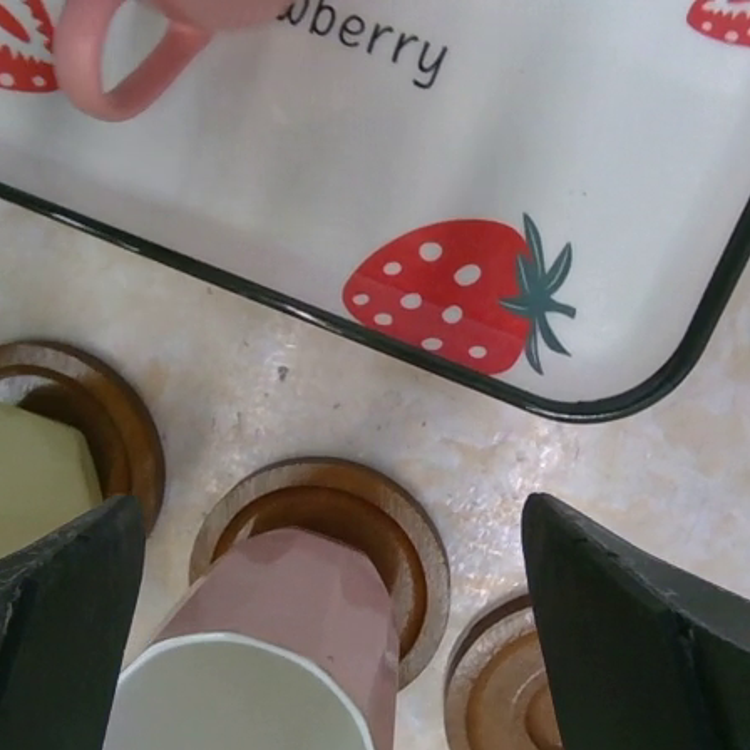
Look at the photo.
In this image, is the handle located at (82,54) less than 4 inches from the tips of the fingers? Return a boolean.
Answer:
false
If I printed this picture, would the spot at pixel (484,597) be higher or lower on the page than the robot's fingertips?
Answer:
lower
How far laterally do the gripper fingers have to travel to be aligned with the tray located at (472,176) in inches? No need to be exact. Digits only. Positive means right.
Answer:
+2
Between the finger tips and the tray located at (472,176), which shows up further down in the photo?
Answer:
the finger tips
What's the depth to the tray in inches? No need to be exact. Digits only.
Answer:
11
